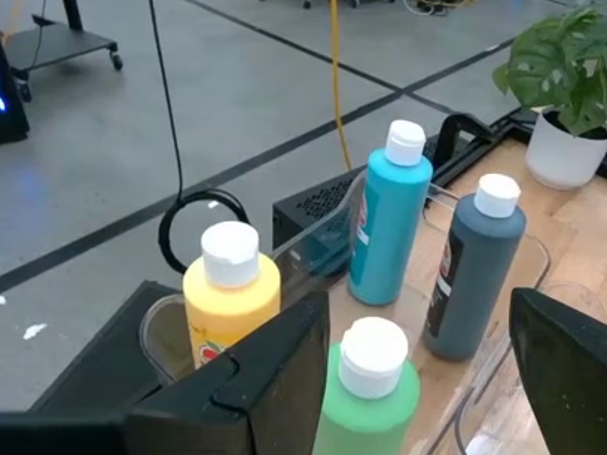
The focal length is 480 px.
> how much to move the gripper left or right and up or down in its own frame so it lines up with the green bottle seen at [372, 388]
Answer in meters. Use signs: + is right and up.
[-0.010, -0.079]
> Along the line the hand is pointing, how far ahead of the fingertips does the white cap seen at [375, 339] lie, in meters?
0.074
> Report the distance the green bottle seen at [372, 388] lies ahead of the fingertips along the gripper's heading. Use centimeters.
6.7
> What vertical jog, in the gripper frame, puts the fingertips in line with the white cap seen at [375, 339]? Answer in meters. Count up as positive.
-0.060
